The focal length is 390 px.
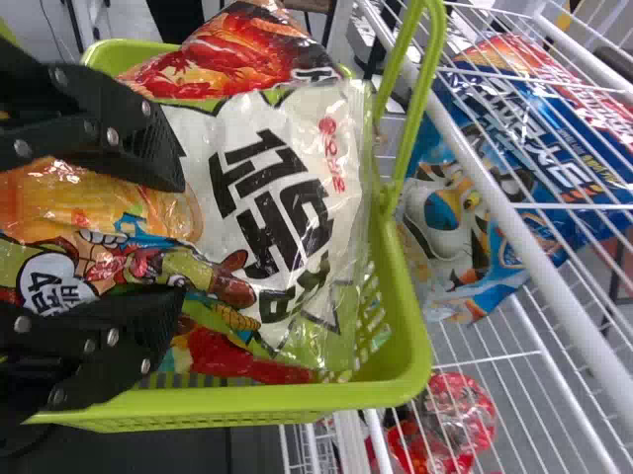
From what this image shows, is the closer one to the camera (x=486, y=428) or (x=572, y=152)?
(x=572, y=152)

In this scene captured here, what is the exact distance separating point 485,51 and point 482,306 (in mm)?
298

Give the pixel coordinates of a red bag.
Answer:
[237, 49]

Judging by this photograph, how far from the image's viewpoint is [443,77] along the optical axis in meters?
0.452

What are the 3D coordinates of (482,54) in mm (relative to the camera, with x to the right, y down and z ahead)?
(186, -208, 445)

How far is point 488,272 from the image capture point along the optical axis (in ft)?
1.322

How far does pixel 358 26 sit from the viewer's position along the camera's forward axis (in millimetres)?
2800

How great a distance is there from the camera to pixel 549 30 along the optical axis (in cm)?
46.5

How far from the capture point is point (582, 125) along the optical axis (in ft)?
1.230

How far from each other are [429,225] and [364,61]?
7.351ft

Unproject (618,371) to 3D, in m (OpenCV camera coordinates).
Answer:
(0.122, 0.056, 0.158)

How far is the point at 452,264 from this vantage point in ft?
1.414

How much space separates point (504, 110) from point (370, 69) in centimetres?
193.0

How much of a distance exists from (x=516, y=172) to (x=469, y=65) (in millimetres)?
149

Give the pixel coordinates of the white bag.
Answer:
[297,197]

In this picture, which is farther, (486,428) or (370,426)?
(486,428)

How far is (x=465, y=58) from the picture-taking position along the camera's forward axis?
0.454 m

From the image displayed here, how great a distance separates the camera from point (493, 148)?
0.403m
